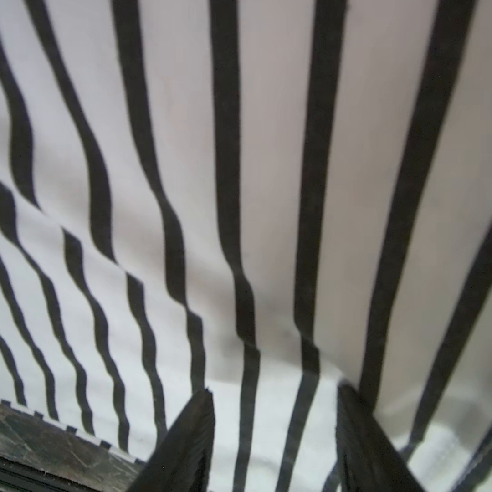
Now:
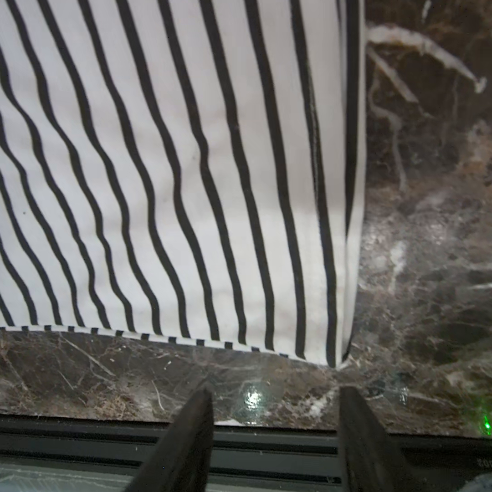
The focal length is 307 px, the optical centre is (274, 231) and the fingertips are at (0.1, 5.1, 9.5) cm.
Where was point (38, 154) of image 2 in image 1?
[5, 226]
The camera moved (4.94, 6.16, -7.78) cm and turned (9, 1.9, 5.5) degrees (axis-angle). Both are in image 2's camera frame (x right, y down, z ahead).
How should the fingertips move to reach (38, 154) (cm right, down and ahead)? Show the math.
Same point in image 1: (5, 226)
Lens distortion: small
Corrected for the turn = (5, 226) rotated by (-9, -1.9, -5.5) degrees = (-15, 303)
Parallax in y = 303 - 154 = 149 px
Pixels from centre = 303 - 231 = 72 px
Depth = (focal length · move down - pixels from centre · move ahead) / parallax = (307 · 6.16 - 72 · (-7.78)) / 149 = (1891.12 - (-560.16)) / 149 = 2451.28 / 149 = 16.5 cm
Right of the camera ≈ -12.8 cm
Down from the camera ≈ -3.8 cm
From the fingertips = (right, down, depth) - fingertips = (-12.8, -3.8, 16.5) - (0.1, 5.1, 9.5) = (-12.9, -8.9, 7.0) cm
Between the fingers? no
